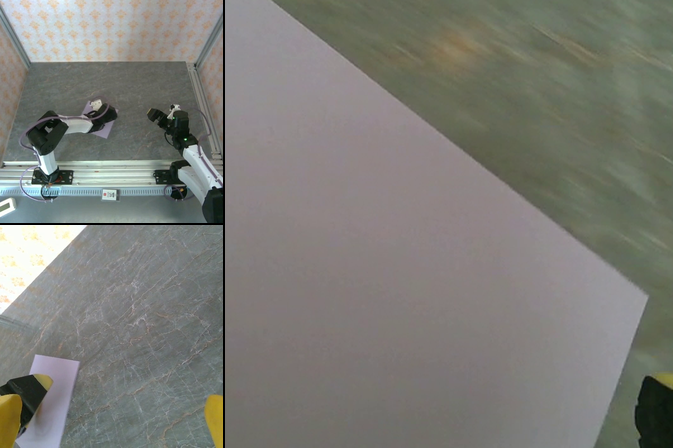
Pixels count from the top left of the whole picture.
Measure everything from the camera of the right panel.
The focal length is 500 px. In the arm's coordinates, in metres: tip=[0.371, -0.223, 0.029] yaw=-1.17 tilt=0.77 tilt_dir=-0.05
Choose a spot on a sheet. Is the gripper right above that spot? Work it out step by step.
Sheet: at (287, 267)
Going straight down, the gripper lands at: (356, 391)
Gap right in the picture ~ -0.017 m
Gap up in the picture ~ 0.028 m
Picture right, in the arm's axes = (cos(yaw), sin(yaw)) = (cos(-1.17), sin(-1.17)) = (0.390, -0.921)
Picture up, in the arm's axes = (-sin(yaw), cos(yaw)) = (0.921, 0.390)
Move = gap right * picture right + gap up * picture up = -0.017 * (0.390, -0.921) + 0.028 * (0.921, 0.390) = (0.019, 0.027) m
Target = tip + move = (0.371, -0.223) + (0.019, 0.027) = (0.390, -0.196) m
Length of the move = sqrt(0.019**2 + 0.027**2) = 0.033 m
Lined up (within 0.02 m)? 0.033 >= 0.02, so no
